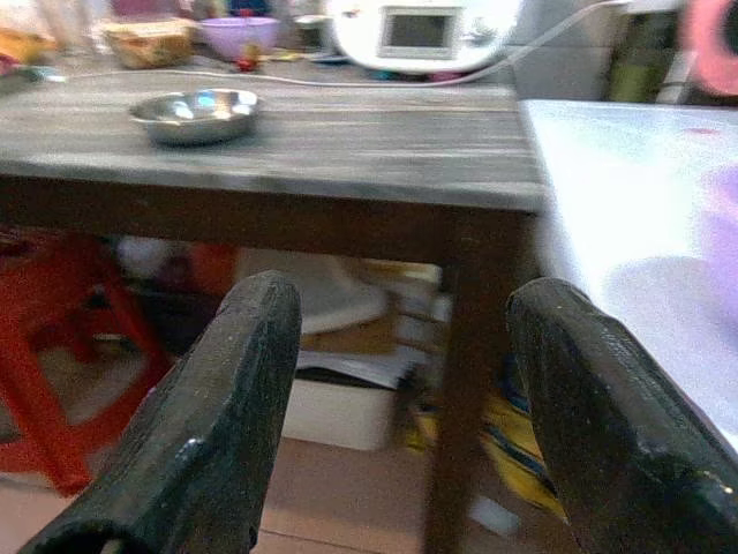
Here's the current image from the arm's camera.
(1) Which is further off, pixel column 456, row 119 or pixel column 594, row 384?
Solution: pixel column 456, row 119
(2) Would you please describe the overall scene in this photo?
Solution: Two dark gripper fingers reach toward a wooden table with a grey top, which holds a shiny metal bowl, some containers and a white device with a screen. Various items are stored underneath the table, and a white surface stands to the right. The picture is somewhat blurry.
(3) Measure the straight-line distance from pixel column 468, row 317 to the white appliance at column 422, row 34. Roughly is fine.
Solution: 0.45 m
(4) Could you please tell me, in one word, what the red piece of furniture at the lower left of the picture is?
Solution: Stool
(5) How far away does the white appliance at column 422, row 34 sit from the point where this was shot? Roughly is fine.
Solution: 0.67 m
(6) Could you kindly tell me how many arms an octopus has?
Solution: Eight arms
